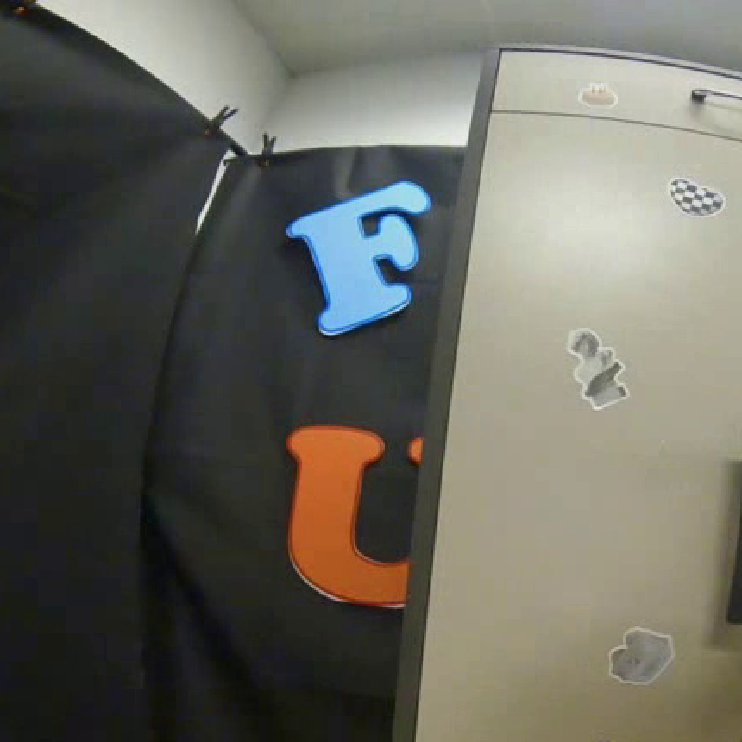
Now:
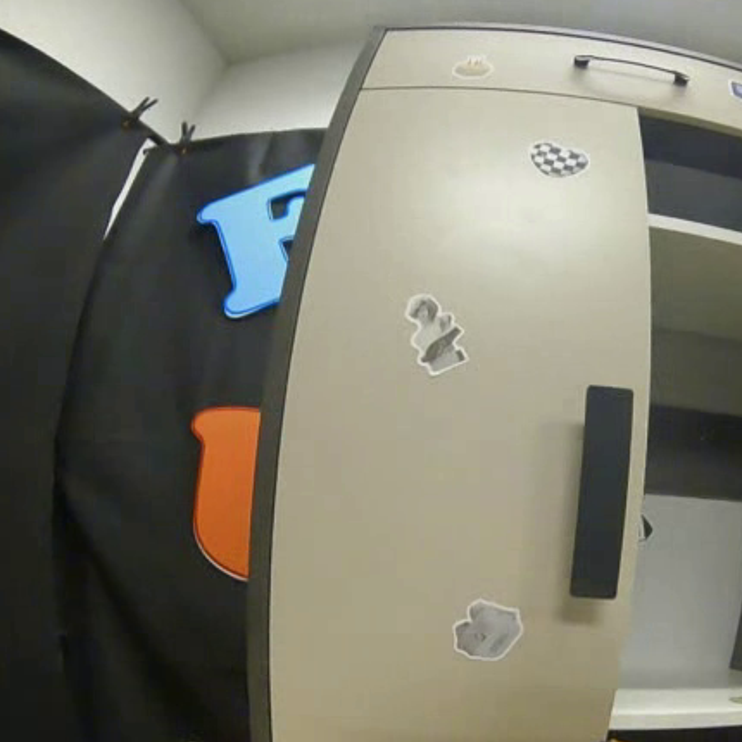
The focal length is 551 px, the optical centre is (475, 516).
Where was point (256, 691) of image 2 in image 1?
[403, 717]
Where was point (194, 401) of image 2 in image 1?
[289, 418]
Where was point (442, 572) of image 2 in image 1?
[604, 600]
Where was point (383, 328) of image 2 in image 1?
[546, 360]
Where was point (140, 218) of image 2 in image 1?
[225, 228]
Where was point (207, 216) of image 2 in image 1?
[297, 230]
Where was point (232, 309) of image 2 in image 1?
[326, 327]
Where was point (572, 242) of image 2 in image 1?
[716, 281]
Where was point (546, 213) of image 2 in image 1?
[690, 251]
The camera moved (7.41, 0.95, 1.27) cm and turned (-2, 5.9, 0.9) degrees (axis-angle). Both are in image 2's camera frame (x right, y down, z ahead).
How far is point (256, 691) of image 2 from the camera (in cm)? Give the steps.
In image 1: (403, 717)
Lens distortion: too large to triangulate
Depth by eye ≈ 37.6 cm
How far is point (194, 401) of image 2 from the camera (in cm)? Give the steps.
In image 1: (289, 418)
Lens distortion: too large to triangulate
Depth by eye ≈ 90.6 cm
